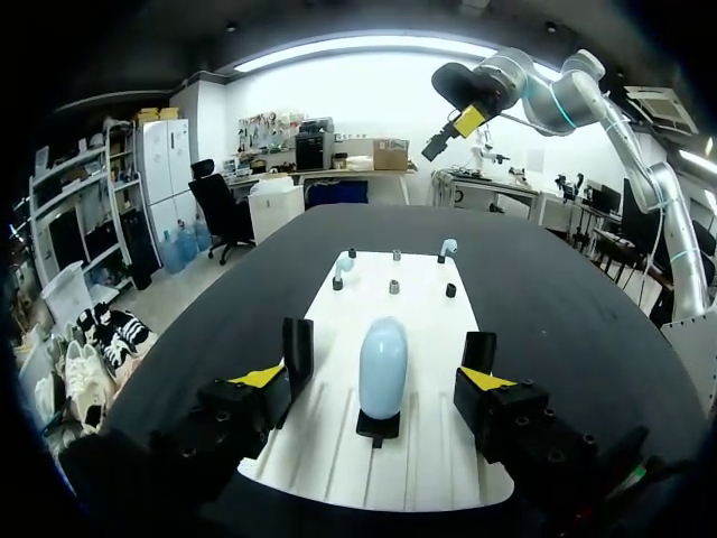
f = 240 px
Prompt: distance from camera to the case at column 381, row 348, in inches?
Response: 4.2 in

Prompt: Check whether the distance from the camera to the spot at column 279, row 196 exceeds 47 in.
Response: Yep

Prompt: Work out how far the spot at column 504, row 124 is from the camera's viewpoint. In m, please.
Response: 2.208 m

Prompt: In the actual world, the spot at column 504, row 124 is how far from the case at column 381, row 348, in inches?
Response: 133.2 in

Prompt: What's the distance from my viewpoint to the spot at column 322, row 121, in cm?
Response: 223.2 cm

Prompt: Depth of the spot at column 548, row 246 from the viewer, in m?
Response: 0.425 m

